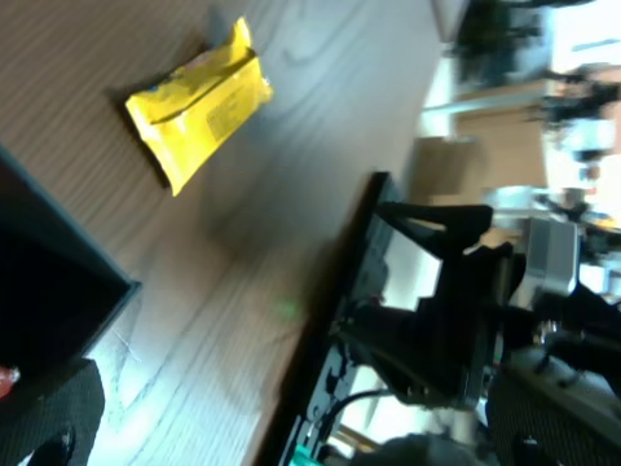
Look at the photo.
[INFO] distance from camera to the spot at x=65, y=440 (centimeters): 8.1
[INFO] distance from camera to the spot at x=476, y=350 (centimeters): 25.4
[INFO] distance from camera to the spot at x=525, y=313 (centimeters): 23.9
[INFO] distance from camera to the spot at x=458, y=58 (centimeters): 321.5
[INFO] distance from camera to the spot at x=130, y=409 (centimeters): 25.7
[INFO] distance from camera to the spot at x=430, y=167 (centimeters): 265.7
